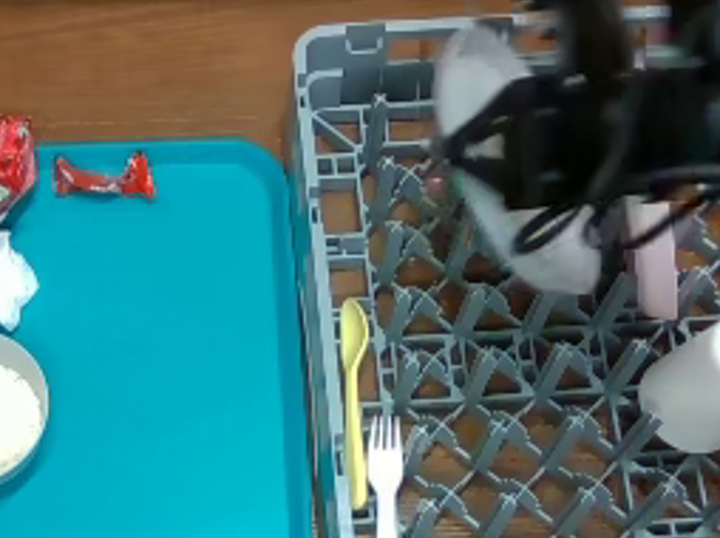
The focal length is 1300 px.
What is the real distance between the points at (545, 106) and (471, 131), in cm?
8.1
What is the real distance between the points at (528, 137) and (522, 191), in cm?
2.7
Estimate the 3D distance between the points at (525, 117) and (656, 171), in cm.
7.0
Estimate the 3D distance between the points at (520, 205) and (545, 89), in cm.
5.9
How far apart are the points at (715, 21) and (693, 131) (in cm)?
5.7
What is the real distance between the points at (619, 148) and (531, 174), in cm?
4.4
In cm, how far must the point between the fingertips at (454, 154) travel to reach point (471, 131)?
2.7
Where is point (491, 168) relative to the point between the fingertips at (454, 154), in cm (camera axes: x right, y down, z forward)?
1.6, 1.4, -2.8
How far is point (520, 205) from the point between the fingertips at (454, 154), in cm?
10.5
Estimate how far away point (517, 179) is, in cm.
67.0
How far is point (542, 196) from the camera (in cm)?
66.7
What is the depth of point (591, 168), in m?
0.664
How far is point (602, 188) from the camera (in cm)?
67.5
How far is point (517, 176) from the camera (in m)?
0.670
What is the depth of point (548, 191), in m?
0.669
